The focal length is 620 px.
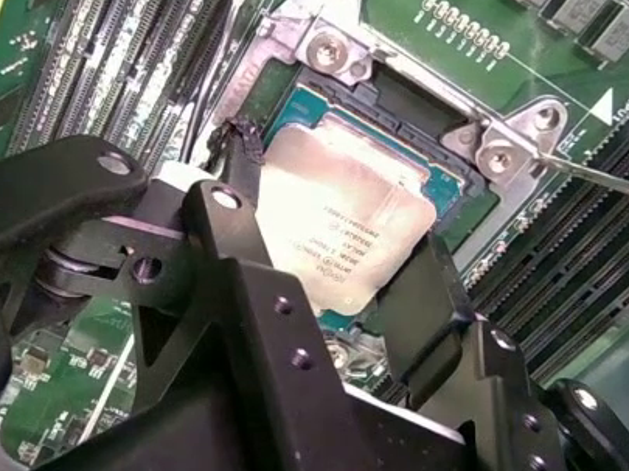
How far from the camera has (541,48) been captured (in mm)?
138

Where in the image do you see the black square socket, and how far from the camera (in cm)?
(415, 137), 14.5 cm

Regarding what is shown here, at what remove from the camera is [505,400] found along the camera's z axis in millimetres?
101

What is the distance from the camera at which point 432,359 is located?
0.130 m

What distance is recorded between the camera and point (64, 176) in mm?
96

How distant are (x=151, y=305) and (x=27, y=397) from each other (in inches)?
4.34

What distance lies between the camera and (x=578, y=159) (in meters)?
0.150

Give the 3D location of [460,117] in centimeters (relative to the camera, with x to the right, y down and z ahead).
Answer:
(3.4, -2.7, 14.5)

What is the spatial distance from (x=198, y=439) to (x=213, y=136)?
0.297 feet

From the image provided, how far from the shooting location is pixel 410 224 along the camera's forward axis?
0.150m

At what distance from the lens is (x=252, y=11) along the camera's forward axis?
133 millimetres

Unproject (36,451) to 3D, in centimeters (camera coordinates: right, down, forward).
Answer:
(-9.7, 7.5, 20.6)

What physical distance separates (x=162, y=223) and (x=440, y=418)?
61 millimetres

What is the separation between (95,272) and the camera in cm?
10.6

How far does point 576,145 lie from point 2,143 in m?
0.134

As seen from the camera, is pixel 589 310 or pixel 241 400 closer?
pixel 241 400

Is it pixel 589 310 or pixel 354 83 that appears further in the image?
pixel 589 310

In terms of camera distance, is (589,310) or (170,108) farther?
(589,310)
